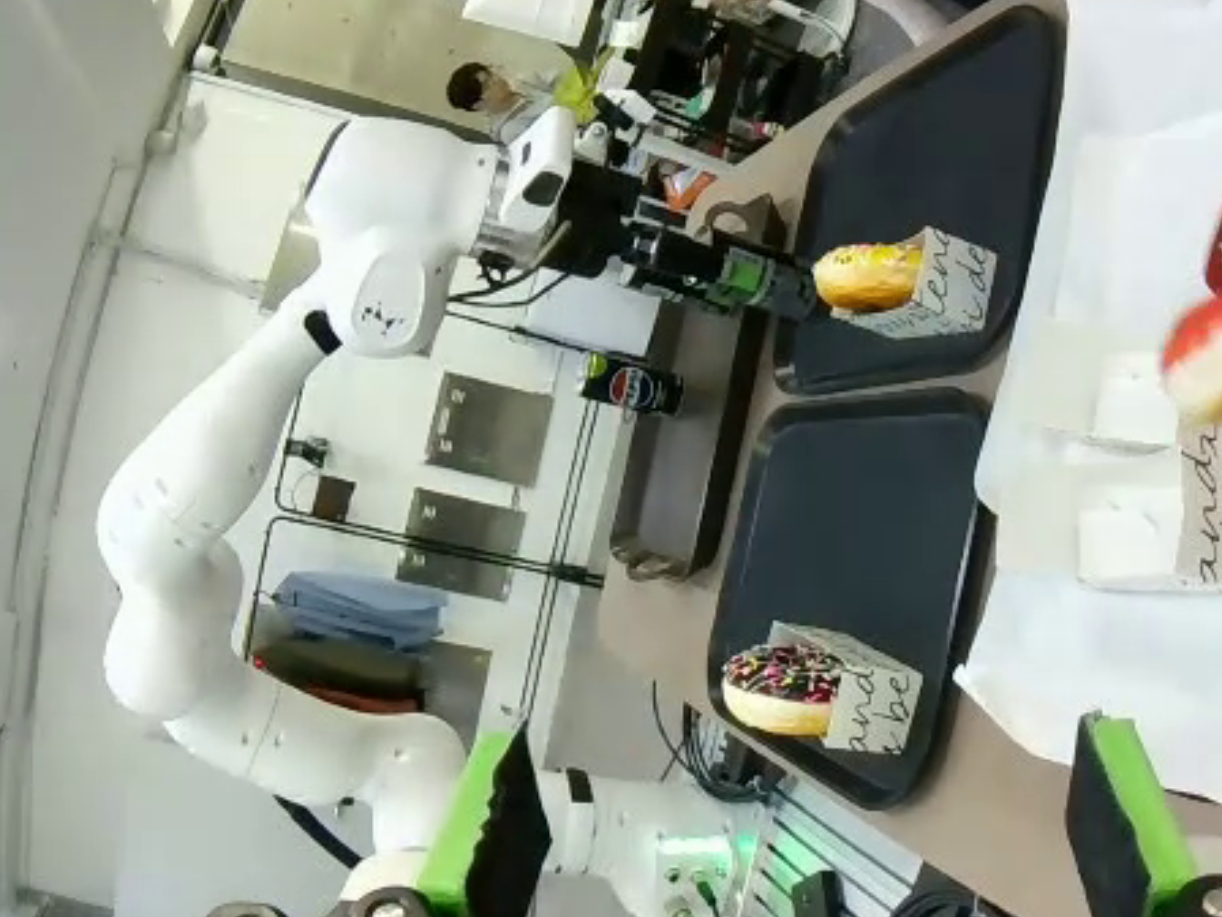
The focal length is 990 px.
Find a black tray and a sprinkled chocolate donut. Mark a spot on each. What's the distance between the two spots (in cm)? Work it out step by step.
Black tray: at (861, 526), depth: about 64.7 cm
Sprinkled chocolate donut: at (782, 689), depth: about 54.3 cm
Gap in the image plane: about 10.1 cm
Depth gap = 64.7 - 54.3 = 10.4 cm
Distance = sqrt(gap in the image plane^2 + depth gap^2) = sqrt(10.1^2 + 10.4^2) = 14.5 cm
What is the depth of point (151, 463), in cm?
65.7
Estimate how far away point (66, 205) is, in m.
2.94
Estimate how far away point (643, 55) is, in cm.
262.6
